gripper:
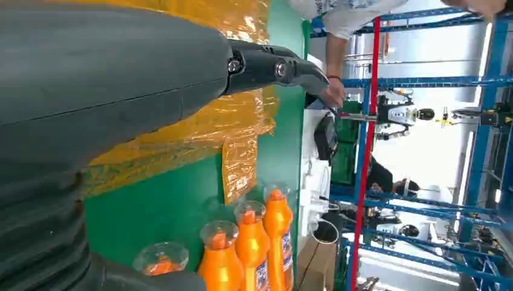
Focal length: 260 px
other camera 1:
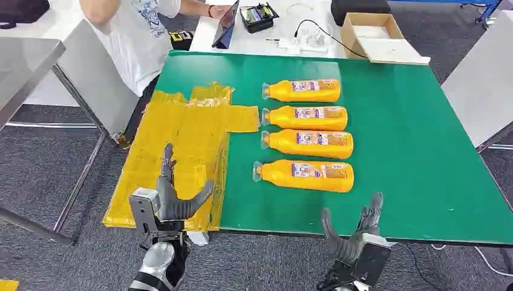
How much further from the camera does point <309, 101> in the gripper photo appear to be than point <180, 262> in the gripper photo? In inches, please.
around 24.4 inches
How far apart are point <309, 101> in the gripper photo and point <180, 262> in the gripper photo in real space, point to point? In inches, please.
around 29.5 inches
